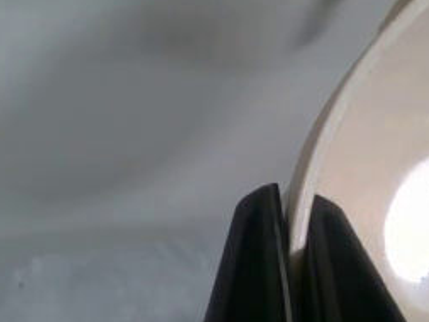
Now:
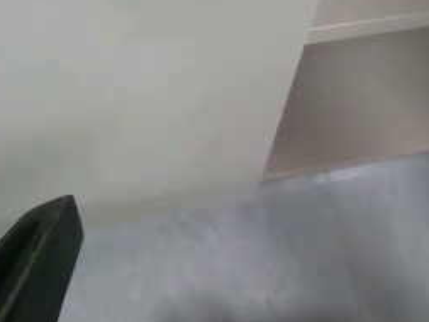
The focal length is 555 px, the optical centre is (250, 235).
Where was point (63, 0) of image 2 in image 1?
[179, 64]
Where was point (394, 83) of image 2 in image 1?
hidden
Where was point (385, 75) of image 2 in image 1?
hidden
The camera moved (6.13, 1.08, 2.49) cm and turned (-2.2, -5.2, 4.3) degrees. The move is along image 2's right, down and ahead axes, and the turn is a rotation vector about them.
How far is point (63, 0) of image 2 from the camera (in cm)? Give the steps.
In image 1: (179, 64)
Lens distortion: small
With the camera's turn undone = (179, 64) rotated by (2.2, 5.2, -4.3) degrees = (216, 46)
Disparity in x = 216 - 63 = 153 px
Pixels from centre = 216 - 250 = -34 px
Depth = (focal length × move right - pixels from centre × move ahead) / disparity = (555 × 6.13 - (-34) × 2.49) / 153 = (3402.15 - (-84.66)) / 153 = 3486.81 / 153 = 22.8 cm
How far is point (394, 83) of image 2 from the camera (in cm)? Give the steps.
In image 1: hidden, so can't triangulate
Estimated depth ≈ 61.8 cm
